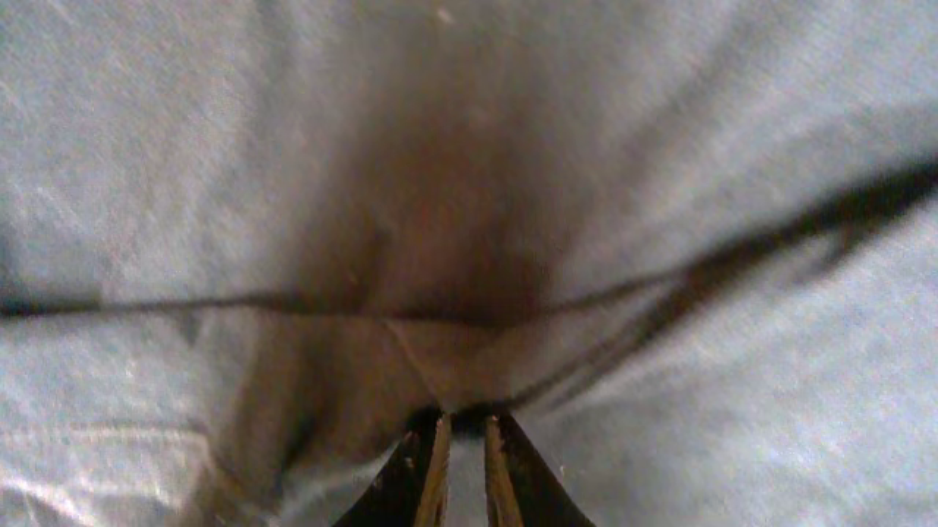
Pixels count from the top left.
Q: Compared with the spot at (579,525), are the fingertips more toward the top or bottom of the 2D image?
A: top
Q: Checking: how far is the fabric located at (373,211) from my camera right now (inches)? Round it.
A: ~4 inches
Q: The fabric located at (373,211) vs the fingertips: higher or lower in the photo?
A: higher
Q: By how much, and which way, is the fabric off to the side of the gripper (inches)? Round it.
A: 1 inch left
